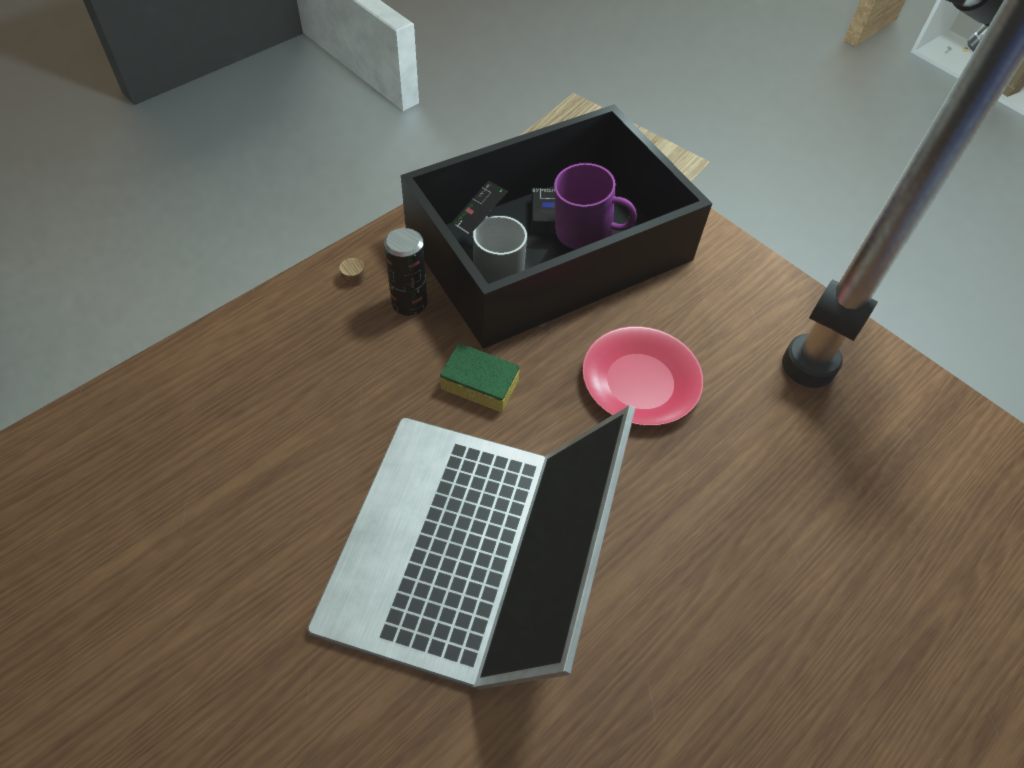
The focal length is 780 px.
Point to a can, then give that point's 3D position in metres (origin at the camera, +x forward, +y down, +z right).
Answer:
(406, 271), at (1.068, -0.154, -0.145)

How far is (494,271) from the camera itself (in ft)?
3.757

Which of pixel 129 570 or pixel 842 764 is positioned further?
pixel 129 570

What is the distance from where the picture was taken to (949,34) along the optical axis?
2.761 metres

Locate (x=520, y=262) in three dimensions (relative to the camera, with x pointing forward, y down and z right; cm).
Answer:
(115.1, -17.9, 1.3)

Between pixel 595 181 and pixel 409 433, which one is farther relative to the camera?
pixel 595 181

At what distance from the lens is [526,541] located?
92.5cm

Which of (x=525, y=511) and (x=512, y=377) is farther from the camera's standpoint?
(x=512, y=377)

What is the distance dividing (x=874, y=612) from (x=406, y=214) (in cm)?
84.4

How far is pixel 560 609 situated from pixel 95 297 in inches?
65.36

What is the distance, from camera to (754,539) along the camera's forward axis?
974 millimetres

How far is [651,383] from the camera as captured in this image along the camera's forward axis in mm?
1098

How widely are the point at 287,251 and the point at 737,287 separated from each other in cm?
128.3

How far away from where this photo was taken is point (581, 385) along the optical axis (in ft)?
3.594

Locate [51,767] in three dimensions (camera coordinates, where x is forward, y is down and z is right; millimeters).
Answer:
(799, 393, -472)

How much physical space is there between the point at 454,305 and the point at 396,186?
3.828ft

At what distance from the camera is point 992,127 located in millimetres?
2488

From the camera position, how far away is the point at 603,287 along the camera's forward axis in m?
1.164
